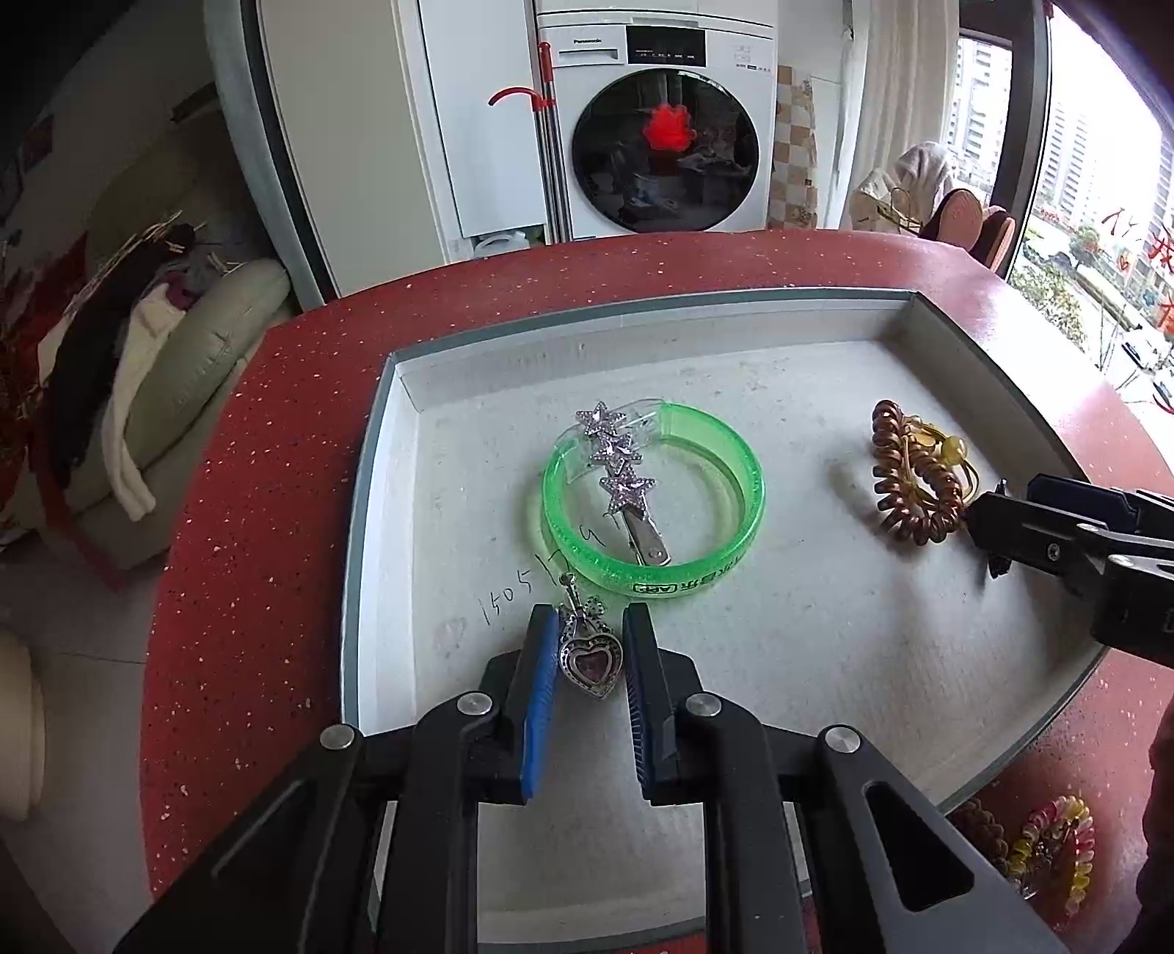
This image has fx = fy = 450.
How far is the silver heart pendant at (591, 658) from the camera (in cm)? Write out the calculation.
Actual size ≈ 1.8 cm
Edge pixels: (576, 686), (607, 631)
Size in pixels = √((607 − 576)² + (686 − 631)²) = 63 px
Depth = focal length × actual size ÷ size in pixels = 450 × 1.8 ÷ 63 = 12.9 cm
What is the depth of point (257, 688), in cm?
12.8
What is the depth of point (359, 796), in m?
0.056
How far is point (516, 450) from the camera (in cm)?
17.9
